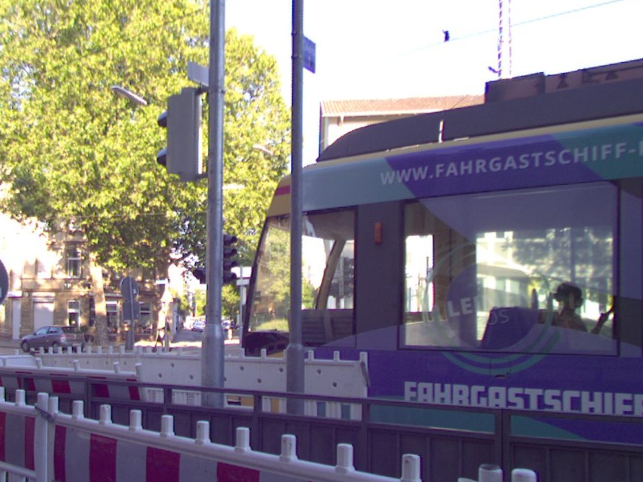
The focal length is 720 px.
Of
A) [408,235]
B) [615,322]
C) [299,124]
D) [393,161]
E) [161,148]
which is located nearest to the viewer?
[299,124]

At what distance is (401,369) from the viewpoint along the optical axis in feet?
20.7

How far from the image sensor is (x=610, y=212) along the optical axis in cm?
581

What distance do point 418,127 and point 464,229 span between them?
108 centimetres

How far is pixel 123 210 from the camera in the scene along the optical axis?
1325 inches

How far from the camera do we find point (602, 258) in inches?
229

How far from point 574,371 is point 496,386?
0.55 meters

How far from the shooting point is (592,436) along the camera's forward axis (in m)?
5.68

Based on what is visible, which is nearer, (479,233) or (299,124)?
(299,124)

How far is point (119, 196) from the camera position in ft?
112

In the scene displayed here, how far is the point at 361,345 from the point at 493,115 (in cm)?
214

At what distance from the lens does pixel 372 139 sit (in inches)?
272

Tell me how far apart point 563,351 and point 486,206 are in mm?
1233

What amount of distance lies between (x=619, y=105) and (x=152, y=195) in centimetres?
3608

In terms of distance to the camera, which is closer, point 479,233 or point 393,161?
point 479,233

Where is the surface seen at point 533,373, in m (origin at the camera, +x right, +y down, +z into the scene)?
(1.58, 1.00, 5.91)

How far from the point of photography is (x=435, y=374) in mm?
6181

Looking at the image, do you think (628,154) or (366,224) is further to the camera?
(366,224)

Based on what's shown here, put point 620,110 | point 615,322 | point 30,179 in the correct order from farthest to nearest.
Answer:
point 30,179
point 620,110
point 615,322

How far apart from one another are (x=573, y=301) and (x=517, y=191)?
3.03ft

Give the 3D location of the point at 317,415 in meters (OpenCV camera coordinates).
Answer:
(-0.04, 1.40, 5.96)

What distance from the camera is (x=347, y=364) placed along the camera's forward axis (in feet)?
19.5

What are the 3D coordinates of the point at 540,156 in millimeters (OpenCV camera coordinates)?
(1613, -609, 6074)
